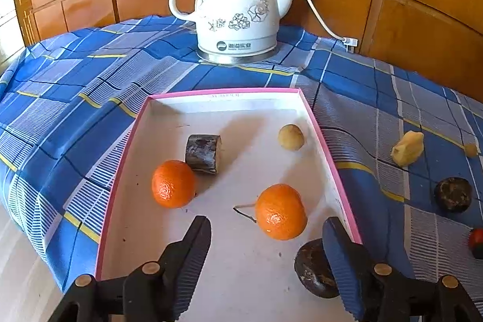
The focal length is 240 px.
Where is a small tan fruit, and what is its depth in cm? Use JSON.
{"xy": [290, 137], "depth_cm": 23.7}
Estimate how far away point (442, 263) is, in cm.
17.1
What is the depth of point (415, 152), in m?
0.245
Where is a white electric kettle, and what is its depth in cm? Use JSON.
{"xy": [238, 9], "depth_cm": 31.9}
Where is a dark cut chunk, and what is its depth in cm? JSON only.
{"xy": [203, 153], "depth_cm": 20.0}
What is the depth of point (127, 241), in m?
0.170
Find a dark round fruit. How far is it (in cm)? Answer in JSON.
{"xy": [313, 271], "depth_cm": 14.4}
